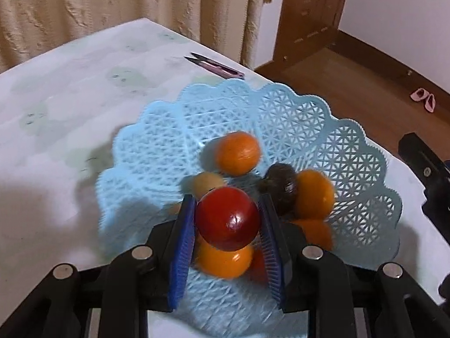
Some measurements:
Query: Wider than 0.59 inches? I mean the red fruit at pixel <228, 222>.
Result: yes
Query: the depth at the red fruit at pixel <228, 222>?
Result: ~10.6 centimetres
